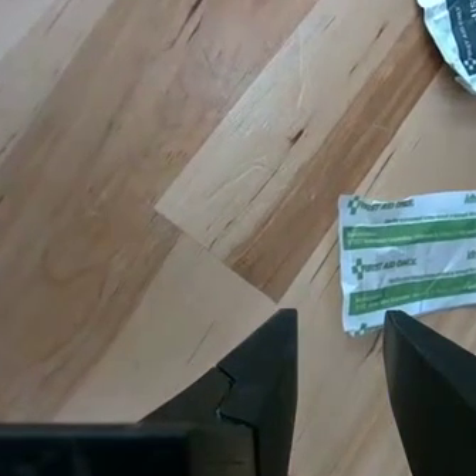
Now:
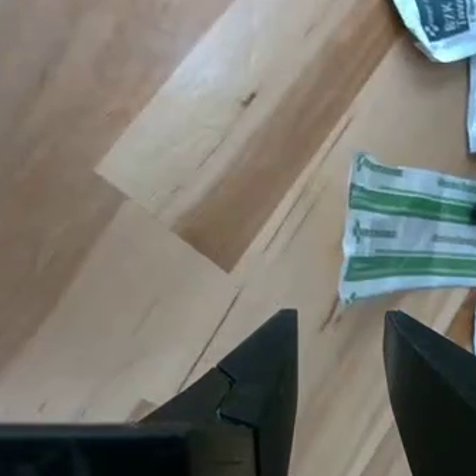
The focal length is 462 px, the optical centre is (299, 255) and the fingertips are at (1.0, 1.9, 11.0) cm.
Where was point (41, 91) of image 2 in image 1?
[109, 137]
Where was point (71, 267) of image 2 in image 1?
[133, 299]
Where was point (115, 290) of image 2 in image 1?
[172, 320]
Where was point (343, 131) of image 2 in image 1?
[385, 164]
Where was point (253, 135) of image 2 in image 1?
[300, 170]
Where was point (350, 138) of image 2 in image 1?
[391, 170]
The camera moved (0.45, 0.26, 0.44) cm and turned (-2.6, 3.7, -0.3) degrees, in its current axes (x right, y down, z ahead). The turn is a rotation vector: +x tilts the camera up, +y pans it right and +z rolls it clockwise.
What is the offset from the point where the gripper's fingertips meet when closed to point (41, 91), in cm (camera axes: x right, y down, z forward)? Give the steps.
Match in image 1: (109, 137)
Lens distortion: small
Corrected for the turn = (109, 137) rotated by (2.6, -3.7, 0.3) degrees = (71, 109)
Parallax in x = 71 - 41 = 30 px
Pixels from centre = 71 - 299 = -228 px
Depth = (focal length · move right - pixels from centre · move ahead) / parallax = (462 · 0.45 - (-228) · 0.44) / 30 = (207.9 - (-100.32)) / 30 = 308.22 / 30 = 10.3 cm
Right of the camera = (x - centre x) · depth / focal length = (41 - 299) · 10.3 / 462 = -5.8 cm
Down from the camera = (y - centre y) · depth / focal length = (91 - 255) · 10.3 / 462 = -3.7 cm
Offset = (right, down, depth) - fingertips = (-5.8, -3.7, 10.3) - (1.0, 1.9, 11.0) = (-6.8, -5.6, -0.7) cm
Would closing now pinch that exact spot? no
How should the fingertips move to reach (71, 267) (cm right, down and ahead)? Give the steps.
Match in image 1: (133, 299)
Lens distortion: small
Corrected for the turn = (133, 299) rotated by (2.6, -3.7, 0.3) degrees = (99, 278)
Parallax in x = 99 - 71 = 28 px
Pixels from centre = 99 - 299 = -200 px
Depth = (focal length · move right - pixels from centre · move ahead) / parallax = (462 · 0.45 - (-200) · 0.44) / 28 = (207.9 - (-88)) / 28 = 295.9 / 28 = 10.6 cm
Right of the camera = (x - centre x) · depth / focal length = (71 - 299) · 10.6 / 462 = -5.2 cm
Down from the camera = (y - centre y) · depth / focal length = (267 - 255) · 10.6 / 462 = 0.3 cm
Offset = (right, down, depth) - fingertips = (-5.2, 0.3, 10.6) - (1.0, 1.9, 11.0) = (-6.2, -1.6, -0.4) cm
Would closing now pinch that exact spot? no
